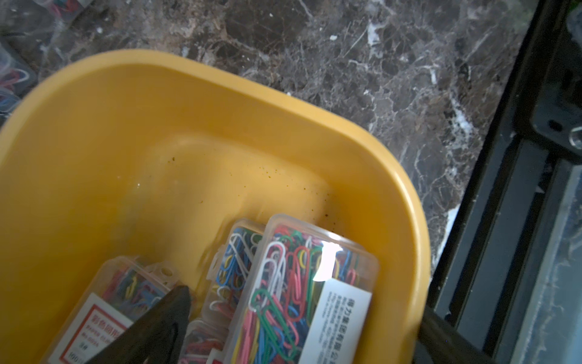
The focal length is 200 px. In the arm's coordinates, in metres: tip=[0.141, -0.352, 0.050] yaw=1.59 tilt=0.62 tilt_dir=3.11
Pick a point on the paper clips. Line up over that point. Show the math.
Paper clips: at (302, 277)
Where the gripper would land: (288, 296)
Gap right in the picture ≈ 0.005 m
Gap up in the picture ≈ 0.011 m
Picture right, in the arm's axes = (cos(yaw), sin(yaw)) = (cos(1.59), sin(1.59)) = (-0.019, 1.000)
Picture up, in the arm's axes = (-sin(yaw), cos(yaw)) = (-1.000, -0.019)
Move = gap right × picture right + gap up × picture up = 0.005 × (-0.019, 1.000) + 0.011 × (-1.000, -0.019) = (-0.011, 0.005) m
Target = tip + move = (0.141, -0.352) + (-0.011, 0.005) = (0.130, -0.347) m
Length of the move = √((-0.011)² + 0.005²) = 0.012 m
Already lined up (within 0.02 m)? 0.012 < 0.02, so yes
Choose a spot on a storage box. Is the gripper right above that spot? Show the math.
Storage box: at (220, 79)
Where the gripper would land: (288, 296)
Gap right in the picture ≈ -0.027 m
Gap up in the picture ≈ 0.085 m
Picture right, in the arm's axes = (cos(yaw), sin(yaw)) = (cos(1.59), sin(1.59)) = (-0.019, 1.000)
Picture up, in the arm's axes = (-sin(yaw), cos(yaw)) = (-1.000, -0.019)
Move = gap right × picture right + gap up × picture up = -0.027 × (-0.019, 1.000) + 0.085 × (-1.000, -0.019) = (-0.084, -0.029) m
Target = tip + move = (0.141, -0.352) + (-0.084, -0.029) = (0.057, -0.381) m
Length of the move = √((-0.084)² + (-0.029)²) = 0.089 m
Lined up (within 0.02 m)? 0.089 ≥ 0.02, so no
